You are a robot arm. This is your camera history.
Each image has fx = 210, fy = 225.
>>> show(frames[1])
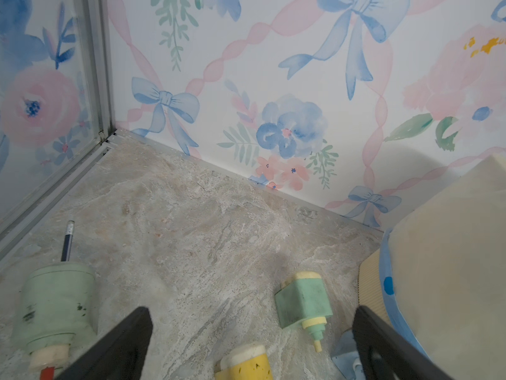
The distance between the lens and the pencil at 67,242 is 24.7 centimetres.
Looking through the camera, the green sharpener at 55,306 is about 19.1 centimetres away.
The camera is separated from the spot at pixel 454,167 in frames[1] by 49.4 centimetres.
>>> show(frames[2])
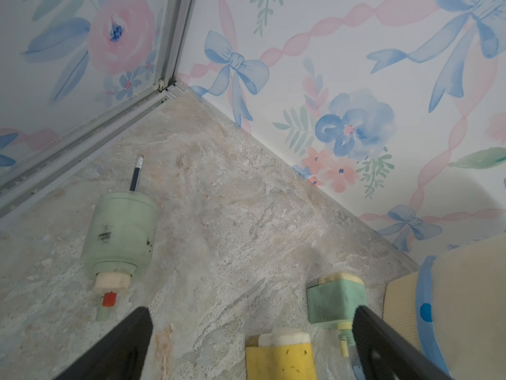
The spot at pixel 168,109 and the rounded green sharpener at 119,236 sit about 29.3 centimetres from each other.
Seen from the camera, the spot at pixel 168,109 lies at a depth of 40.6 centimetres.
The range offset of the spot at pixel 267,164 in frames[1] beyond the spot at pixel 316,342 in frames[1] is 21.3 centimetres.
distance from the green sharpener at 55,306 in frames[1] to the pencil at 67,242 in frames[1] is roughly 7.9 centimetres
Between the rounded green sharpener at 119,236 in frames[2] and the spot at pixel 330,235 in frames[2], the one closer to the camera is the rounded green sharpener at 119,236 in frames[2].
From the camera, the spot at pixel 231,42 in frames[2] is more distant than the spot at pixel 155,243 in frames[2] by 14.5 centimetres.
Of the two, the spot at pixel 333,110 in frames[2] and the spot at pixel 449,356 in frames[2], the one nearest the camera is the spot at pixel 449,356 in frames[2].
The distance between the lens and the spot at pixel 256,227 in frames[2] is 37.2 centimetres.
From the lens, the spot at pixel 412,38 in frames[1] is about 35.7 centimetres away.
